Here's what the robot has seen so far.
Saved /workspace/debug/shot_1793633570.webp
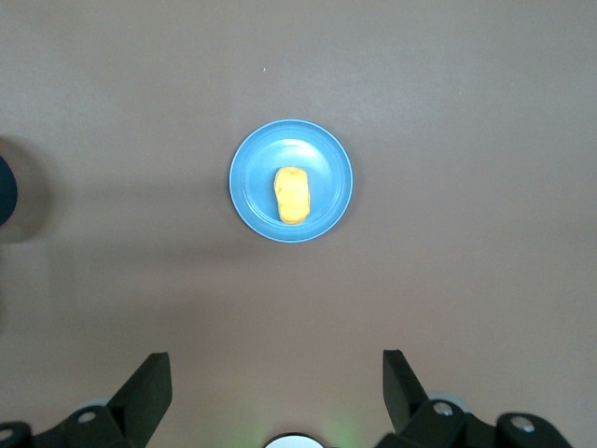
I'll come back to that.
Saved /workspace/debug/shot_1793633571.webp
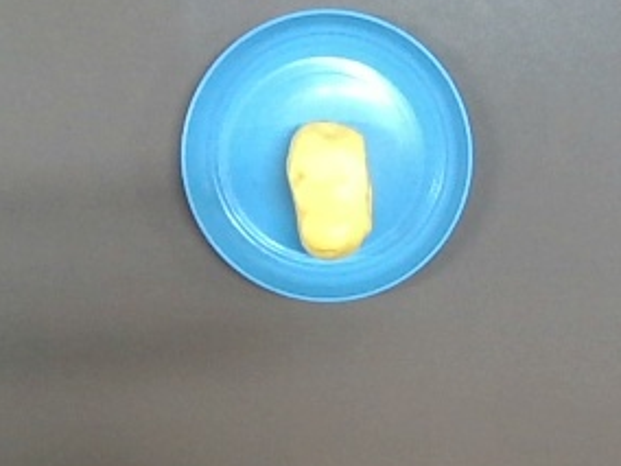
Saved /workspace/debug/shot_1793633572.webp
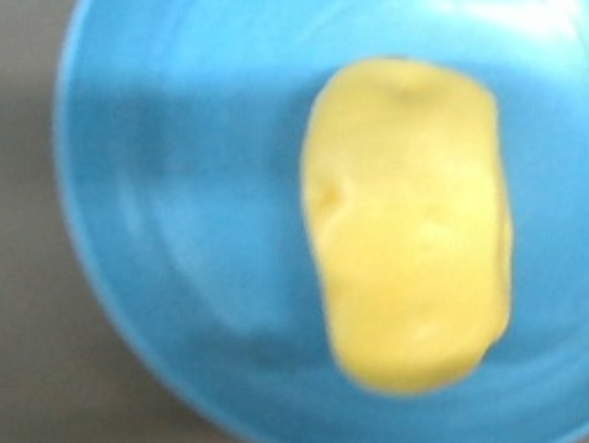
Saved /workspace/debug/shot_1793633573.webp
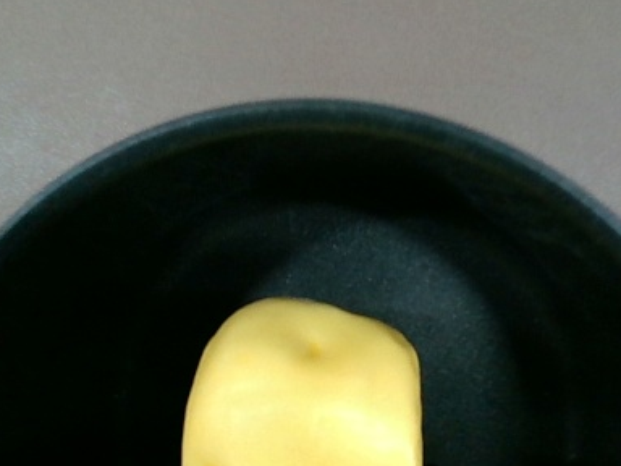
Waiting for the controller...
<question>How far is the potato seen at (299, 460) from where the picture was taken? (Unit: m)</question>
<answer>roughly 0.125 m</answer>
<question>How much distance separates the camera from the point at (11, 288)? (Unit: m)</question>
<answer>roughly 0.141 m</answer>
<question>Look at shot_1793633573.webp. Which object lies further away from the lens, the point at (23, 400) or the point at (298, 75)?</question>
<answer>the point at (298, 75)</answer>
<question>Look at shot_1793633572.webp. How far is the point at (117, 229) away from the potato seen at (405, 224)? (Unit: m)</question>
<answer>roughly 0.095 m</answer>
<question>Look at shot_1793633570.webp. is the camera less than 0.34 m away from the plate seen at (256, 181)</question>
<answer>no</answer>
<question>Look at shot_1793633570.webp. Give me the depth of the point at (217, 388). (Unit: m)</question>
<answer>roughly 0.687 m</answer>
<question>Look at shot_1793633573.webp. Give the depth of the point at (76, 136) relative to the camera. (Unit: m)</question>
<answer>roughly 0.219 m</answer>
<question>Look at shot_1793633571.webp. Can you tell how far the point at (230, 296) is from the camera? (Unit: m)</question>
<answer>roughly 0.618 m</answer>
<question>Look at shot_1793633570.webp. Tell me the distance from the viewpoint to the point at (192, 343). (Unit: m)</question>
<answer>roughly 0.662 m</answer>
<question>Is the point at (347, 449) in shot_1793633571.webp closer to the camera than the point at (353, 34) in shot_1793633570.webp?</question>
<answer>no</answer>
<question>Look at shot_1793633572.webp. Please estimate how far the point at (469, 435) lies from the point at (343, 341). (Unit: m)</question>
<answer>roughly 0.060 m</answer>
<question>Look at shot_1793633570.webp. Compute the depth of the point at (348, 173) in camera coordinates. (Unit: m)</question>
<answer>roughly 0.574 m</answer>
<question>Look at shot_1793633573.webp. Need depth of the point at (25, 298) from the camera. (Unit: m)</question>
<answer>roughly 0.148 m</answer>
